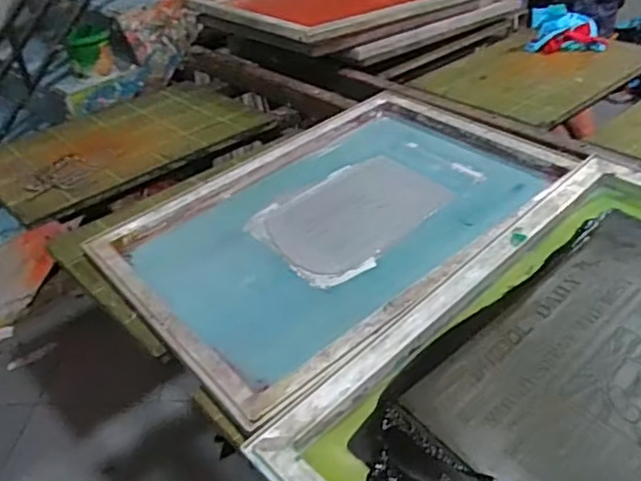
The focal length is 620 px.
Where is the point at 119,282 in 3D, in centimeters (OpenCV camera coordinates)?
(-32.1, 6.7, 100.0)

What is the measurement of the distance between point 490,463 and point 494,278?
0.908 feet

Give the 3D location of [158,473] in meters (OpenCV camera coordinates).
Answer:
(-0.469, 0.676, 1.819)

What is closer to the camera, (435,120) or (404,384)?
(404,384)

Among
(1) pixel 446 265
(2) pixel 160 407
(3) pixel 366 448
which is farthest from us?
(2) pixel 160 407

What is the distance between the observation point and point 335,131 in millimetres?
1363

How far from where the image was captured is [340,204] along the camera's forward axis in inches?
43.06

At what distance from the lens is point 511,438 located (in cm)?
68.9

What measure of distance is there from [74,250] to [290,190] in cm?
41.7

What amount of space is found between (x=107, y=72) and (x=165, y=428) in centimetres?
158.0

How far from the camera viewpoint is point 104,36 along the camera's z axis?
2.638 meters

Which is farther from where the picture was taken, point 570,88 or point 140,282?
point 570,88

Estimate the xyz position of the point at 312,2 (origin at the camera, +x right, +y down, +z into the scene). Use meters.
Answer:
(-0.029, -0.854, 2.231)

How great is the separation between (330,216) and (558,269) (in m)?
0.382

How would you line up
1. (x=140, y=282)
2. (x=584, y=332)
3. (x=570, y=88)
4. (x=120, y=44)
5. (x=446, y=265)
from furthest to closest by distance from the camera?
1. (x=120, y=44)
2. (x=570, y=88)
3. (x=140, y=282)
4. (x=446, y=265)
5. (x=584, y=332)

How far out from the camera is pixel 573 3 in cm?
245.1

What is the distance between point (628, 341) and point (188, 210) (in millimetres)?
782

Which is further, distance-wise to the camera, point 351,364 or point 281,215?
point 281,215

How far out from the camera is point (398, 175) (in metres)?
1.169

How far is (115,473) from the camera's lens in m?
1.838

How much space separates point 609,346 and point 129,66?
2.456m

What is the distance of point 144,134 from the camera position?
62.29 inches

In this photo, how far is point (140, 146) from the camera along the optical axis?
1529 millimetres
